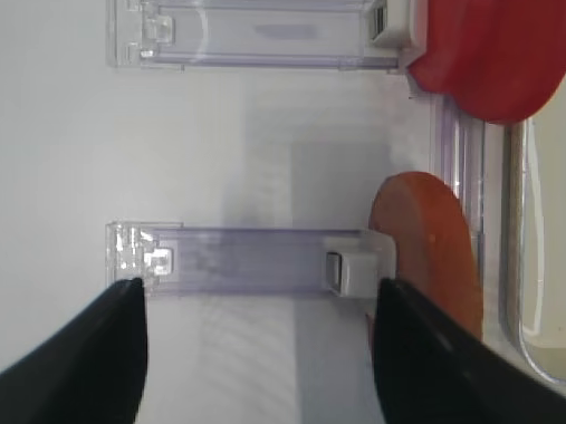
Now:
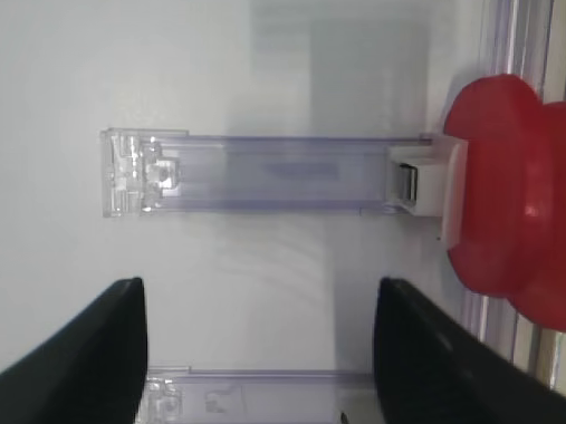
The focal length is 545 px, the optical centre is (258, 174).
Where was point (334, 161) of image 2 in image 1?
[314, 22]
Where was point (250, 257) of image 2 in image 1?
[239, 111]
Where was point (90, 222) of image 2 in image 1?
[92, 75]
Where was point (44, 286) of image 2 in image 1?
[45, 136]
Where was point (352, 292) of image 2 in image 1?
[333, 147]
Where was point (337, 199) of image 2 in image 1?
[318, 57]
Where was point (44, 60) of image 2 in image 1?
out of view
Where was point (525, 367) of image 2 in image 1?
[495, 220]
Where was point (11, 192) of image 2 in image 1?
[20, 44]
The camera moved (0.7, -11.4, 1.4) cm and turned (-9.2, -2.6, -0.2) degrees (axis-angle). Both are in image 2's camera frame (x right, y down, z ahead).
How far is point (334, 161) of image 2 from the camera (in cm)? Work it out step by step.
Match in image 1: (314, 22)
Lens distortion: small
Without the rotation = (314, 22) rotated by (9.2, 2.6, 0.2) degrees = (344, -79)
Disparity in y = -79 - 161 = -240 px
Pixels from centre = -79 - 174 = -253 px
Depth = (focal length · move down - pixels from centre · move ahead) / disparity = (545 · (-11.4) - (-253) · 1.4) / (-240) = (-6213 - (-354.2)) / (-240) = -5858.8 / (-240) = 24.4 cm
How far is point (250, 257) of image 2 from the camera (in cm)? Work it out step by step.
Match in image 1: (239, 111)
Lens distortion: small
Without the rotation = (239, 111) rotated by (9.2, 2.6, 0.2) degrees = (264, 20)
Disparity in y = 20 - 257 = -237 px
Pixels from centre = 20 - 174 = -154 px
Depth = (focal length · move down - pixels from centre · move ahead) / disparity = (545 · (-11.4) - (-154) · 1.4) / (-237) = (-6213 - (-215.6)) / (-237) = -5997.4 / (-237) = 25.3 cm
